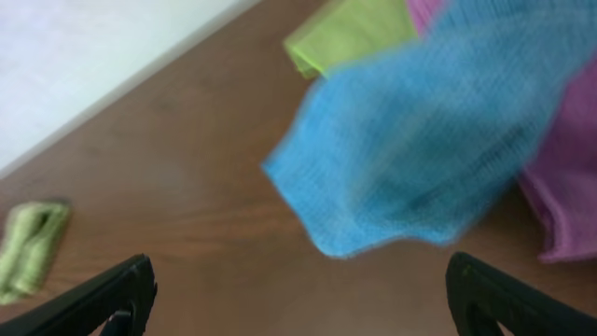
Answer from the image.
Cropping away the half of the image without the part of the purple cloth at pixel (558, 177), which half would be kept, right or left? Right.
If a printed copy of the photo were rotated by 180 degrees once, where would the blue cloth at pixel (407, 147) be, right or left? Left.
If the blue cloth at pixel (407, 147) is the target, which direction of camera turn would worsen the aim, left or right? Left.
